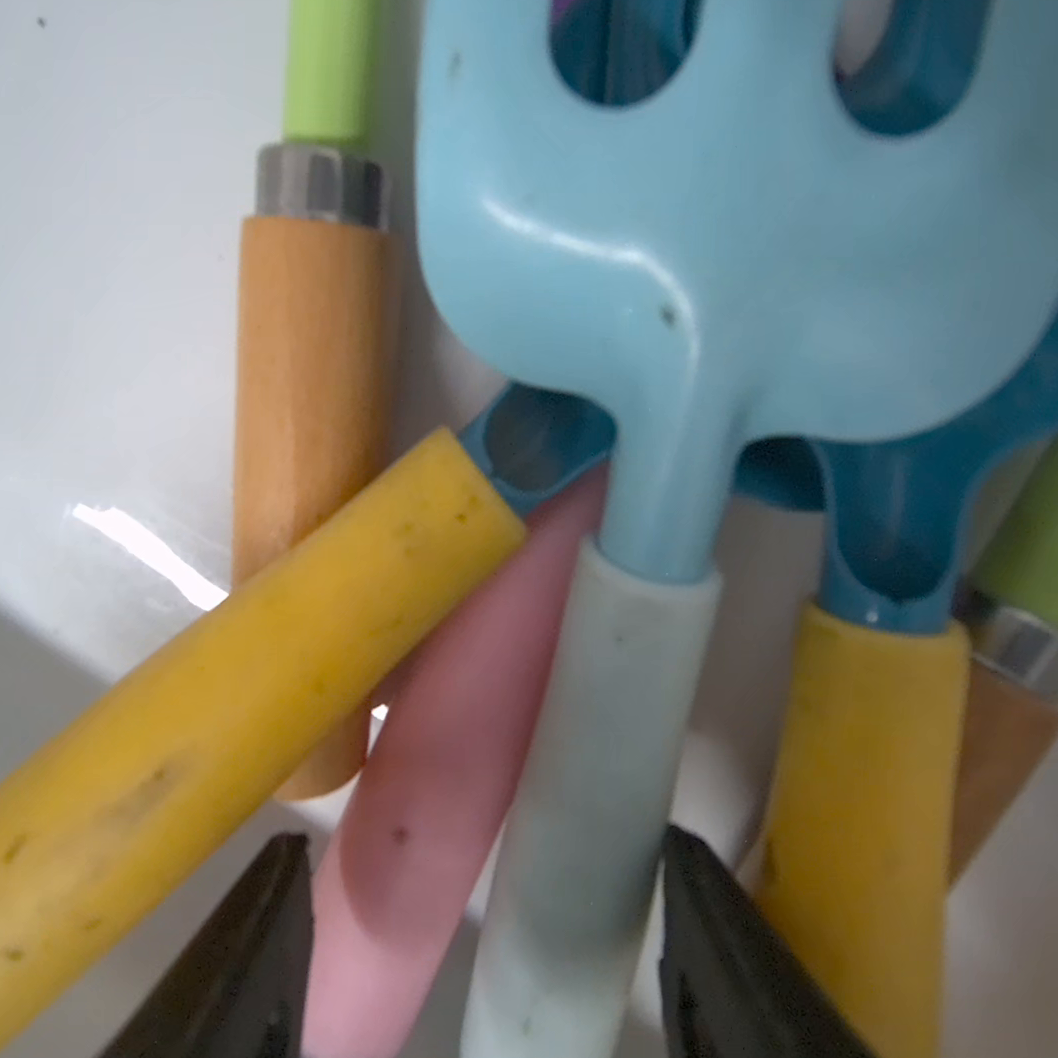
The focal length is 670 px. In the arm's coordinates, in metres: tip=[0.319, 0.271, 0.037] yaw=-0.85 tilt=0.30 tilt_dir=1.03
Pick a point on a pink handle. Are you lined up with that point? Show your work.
Pink handle: pixel (397, 875)
Going straight down, the gripper lands at: (485, 844)
Gap right in the picture ≈ -0.012 m
Gap up in the picture ≈ -0.005 m
Picture right, in the arm's axes = (cos(yaw), sin(yaw)) = (cos(-0.85), sin(-0.85)) = (0.660, -0.751)
Picture up, in the arm's axes = (-sin(yaw), cos(yaw)) = (0.751, 0.660)
Move = gap right · picture right + gap up · picture up = -0.012 · (0.660, -0.751) + (-0.005) · (0.751, 0.660) = (-0.012, 0.006) m
New position = tip + move = (0.319, 0.271) + (-0.012, 0.006) = (0.307, 0.277) m
Length of the move = √((-0.012)² + 0.006²) = 0.013 m
Lined up (within 0.02 m)? 0.013 < 0.02, so yes
